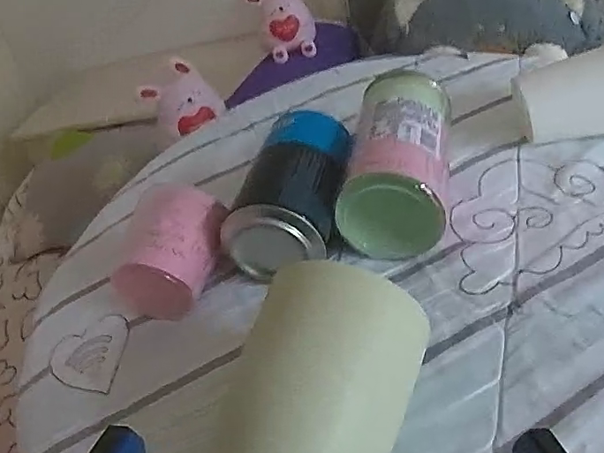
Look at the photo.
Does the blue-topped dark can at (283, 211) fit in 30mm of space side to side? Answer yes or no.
no

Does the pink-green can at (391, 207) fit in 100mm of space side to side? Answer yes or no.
yes

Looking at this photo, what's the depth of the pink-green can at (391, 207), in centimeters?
30.5cm

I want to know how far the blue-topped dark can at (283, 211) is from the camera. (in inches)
11.7in

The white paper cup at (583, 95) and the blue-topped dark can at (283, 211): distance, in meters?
0.226m

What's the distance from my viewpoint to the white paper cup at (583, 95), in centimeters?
33.3cm

